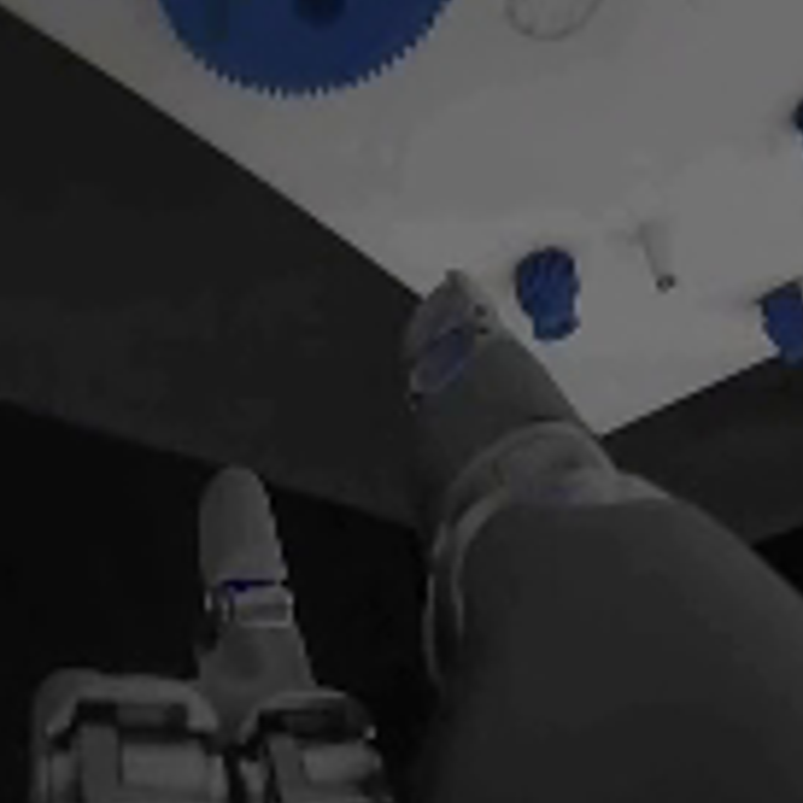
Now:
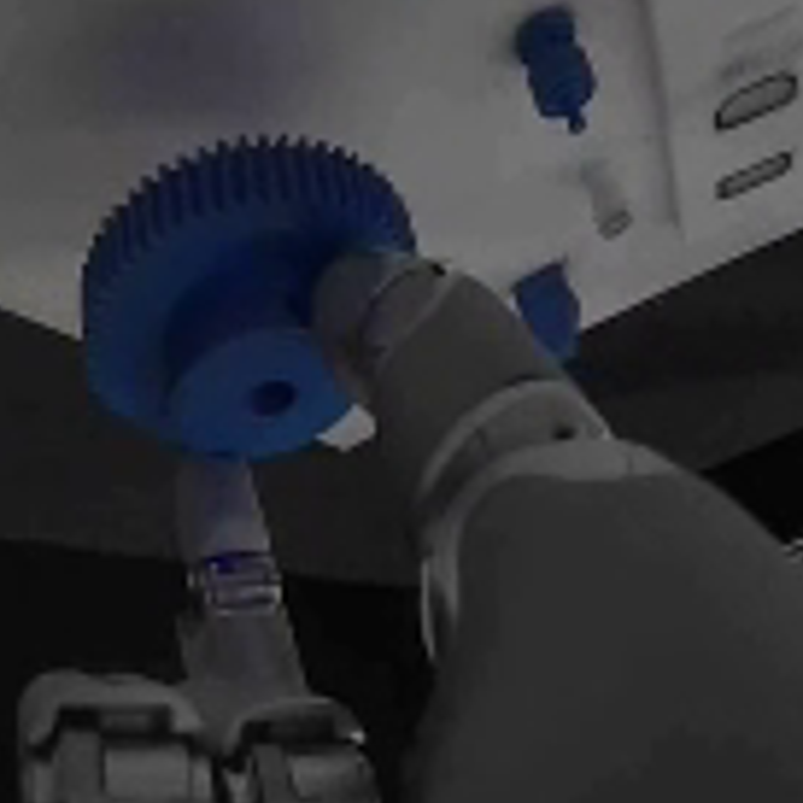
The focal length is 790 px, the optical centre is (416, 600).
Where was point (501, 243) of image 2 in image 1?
[757, 262]
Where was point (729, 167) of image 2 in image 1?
out of view
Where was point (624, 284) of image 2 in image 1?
out of view
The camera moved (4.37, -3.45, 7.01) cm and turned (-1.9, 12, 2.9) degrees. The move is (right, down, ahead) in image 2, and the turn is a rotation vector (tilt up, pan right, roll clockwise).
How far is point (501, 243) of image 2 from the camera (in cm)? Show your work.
Match in image 1: (757, 262)
Lens distortion: too large to triangulate
Estimated depth ≈ 23.6 cm
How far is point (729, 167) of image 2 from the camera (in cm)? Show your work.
Match in image 1: out of view, so can't triangulate
Estimated depth ≈ 21.1 cm
